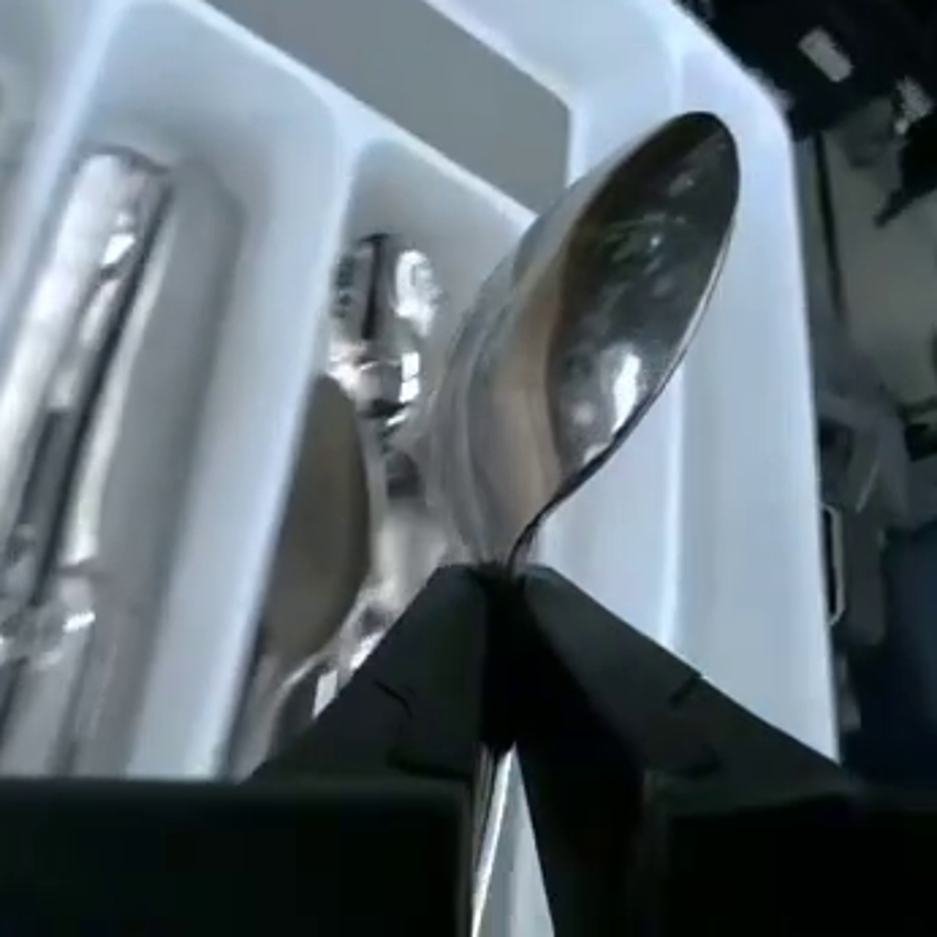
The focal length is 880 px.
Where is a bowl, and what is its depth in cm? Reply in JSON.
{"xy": [615, 232], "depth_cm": 11.1}
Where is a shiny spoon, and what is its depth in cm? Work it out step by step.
Location: (601, 286)
Edge pixels: (438, 506), (732, 139)
Apparent size = √((732 − 438)² + (506 − 139)²) = 470 px
True size ≈ 6.1 cm
Distance from the camera = focal length × true size / apparent size = 880 × 6.1 / 470 = 11.4 cm
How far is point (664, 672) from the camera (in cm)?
7.5
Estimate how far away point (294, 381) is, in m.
0.186
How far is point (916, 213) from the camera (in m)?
2.281
